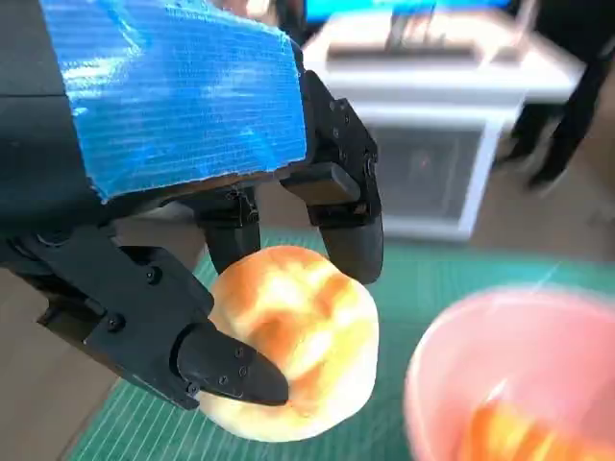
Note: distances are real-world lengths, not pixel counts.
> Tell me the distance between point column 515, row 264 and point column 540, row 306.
My estimate is 21.2cm.
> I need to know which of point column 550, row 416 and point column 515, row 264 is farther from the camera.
Point column 515, row 264 is more distant.
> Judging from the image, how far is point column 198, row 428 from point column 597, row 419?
29.0cm or so.
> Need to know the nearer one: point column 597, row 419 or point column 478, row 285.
The nearer one is point column 597, row 419.
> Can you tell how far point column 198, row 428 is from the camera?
That's 29.3cm.
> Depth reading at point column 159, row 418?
About 30.1cm from the camera.
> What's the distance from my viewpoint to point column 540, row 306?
25.9cm or so.
